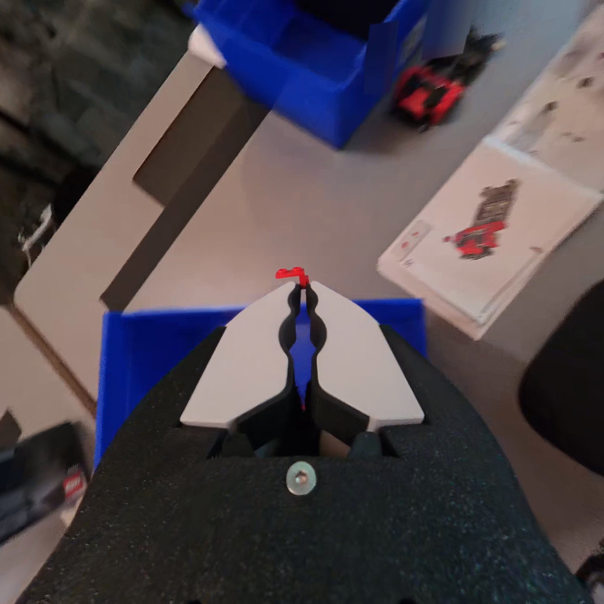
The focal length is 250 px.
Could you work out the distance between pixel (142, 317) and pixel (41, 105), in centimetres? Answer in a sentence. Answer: A straight line from pixel (142, 317) to pixel (41, 105) would be 219 centimetres long.
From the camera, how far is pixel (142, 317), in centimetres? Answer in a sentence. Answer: Pixel (142, 317) appears at a camera distance of 25 centimetres.
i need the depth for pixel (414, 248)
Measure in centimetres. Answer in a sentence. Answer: Pixel (414, 248) is at a depth of 29 centimetres.
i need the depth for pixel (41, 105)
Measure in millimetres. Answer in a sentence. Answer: The estimated depth of pixel (41, 105) from the camera is 1492 millimetres.
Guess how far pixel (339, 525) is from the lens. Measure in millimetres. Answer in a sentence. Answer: Relative to the camera, pixel (339, 525) sits at a depth of 44 millimetres.
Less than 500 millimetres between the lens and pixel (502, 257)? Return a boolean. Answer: true
